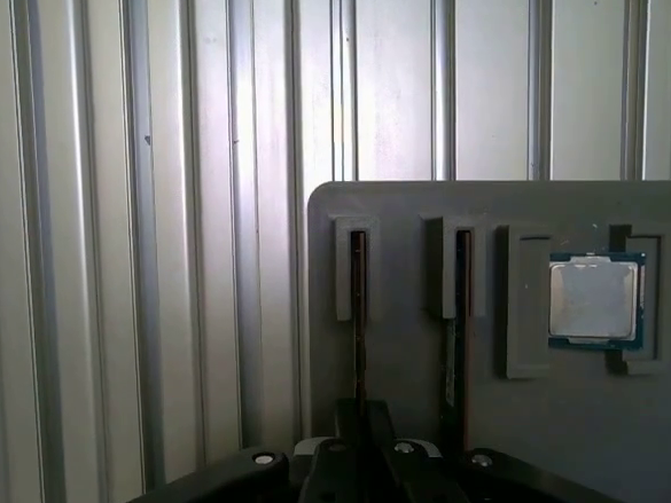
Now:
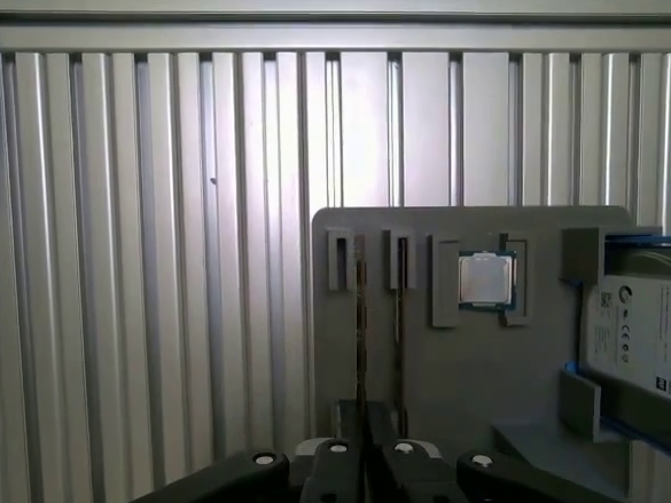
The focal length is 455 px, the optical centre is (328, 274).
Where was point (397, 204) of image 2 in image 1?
[444, 176]
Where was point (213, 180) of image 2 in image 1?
[147, 136]
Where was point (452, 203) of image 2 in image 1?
[534, 176]
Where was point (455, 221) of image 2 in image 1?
[544, 205]
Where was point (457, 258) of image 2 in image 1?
[547, 264]
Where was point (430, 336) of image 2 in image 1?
[502, 386]
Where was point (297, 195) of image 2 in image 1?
[284, 160]
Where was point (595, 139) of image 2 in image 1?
out of view
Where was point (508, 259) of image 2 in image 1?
[632, 266]
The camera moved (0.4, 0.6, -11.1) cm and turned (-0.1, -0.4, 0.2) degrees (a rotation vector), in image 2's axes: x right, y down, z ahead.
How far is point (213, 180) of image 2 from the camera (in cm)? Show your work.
Match in image 1: (147, 136)
Lens distortion: small
Without the rotation = (147, 136) rotated by (0.1, 0.4, -0.2) degrees = (150, 136)
Shift in x = 150 - 213 = -63 px
Pixels from centre = 150 - 328 = -178 px
Depth = (focal length · move right - pixels from centre · move ahead) / shift = (455 · 0.4 - (-178) · (-11.1)) / (-63) = (182 - 1975.8) / (-63) = -1793.8 / (-63) = 28.5 cm
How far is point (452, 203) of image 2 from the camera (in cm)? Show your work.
Match in image 1: (534, 176)
Lens distortion: small
Without the rotation = (534, 176) rotated by (0.1, 0.4, -0.2) degrees = (538, 174)
Shift in x = 538 - 452 = 86 px
Pixels from centre = 538 - 328 = 210 px
Depth = (focal length · move right - pixels from centre · move ahead) / shift = (455 · 0.4 - 210 · (-11.1)) / 86 = (182 - (-2331)) / 86 = 2513 / 86 = 29.2 cm
